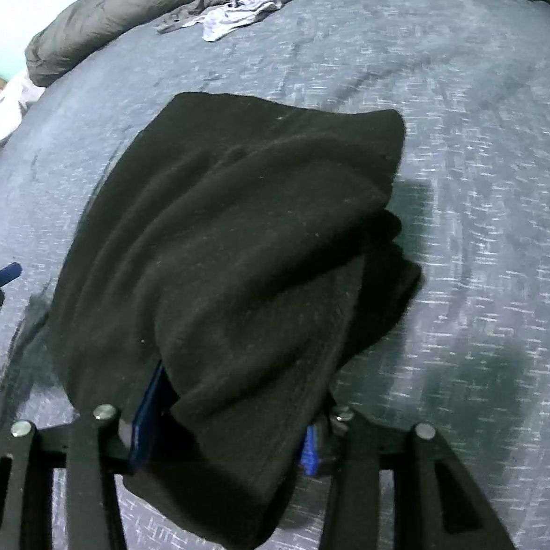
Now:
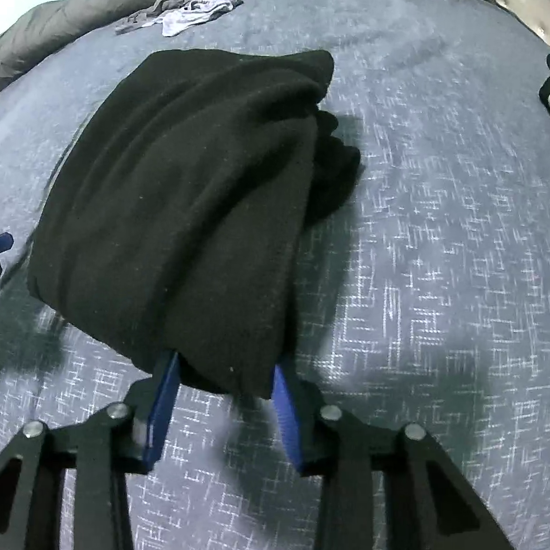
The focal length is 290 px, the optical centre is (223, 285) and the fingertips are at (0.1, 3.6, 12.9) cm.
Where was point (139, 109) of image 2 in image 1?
[155, 182]
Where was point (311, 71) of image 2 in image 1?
[372, 165]
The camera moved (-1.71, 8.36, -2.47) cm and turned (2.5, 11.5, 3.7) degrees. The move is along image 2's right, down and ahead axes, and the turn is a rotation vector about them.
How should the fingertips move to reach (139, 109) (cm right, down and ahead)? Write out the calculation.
Same point in image 1: (155, 182)
Lens distortion: too large to triangulate
Depth ≈ 16.2 cm
Right of the camera ≈ -5.6 cm
Down from the camera ≈ -11.8 cm
Offset = (right, down, depth) − fingertips = (-5.6, -11.8, 16.2) − (0.1, 3.6, 12.9) = (-5.7, -15.4, 3.3) cm
Is that point where the fingertips would close? no
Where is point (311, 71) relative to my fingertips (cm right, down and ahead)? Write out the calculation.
Same point in image 1: (372, 165)
Lens distortion: too large to triangulate
Depth ≈ 14.2 cm
Right of the camera ≈ 5.6 cm
Down from the camera ≈ -13.8 cm
Offset = (right, down, depth) − fingertips = (5.6, -13.8, 14.2) − (0.1, 3.6, 12.9) = (5.5, -17.4, 1.3) cm
Is that point where the fingertips would close? no
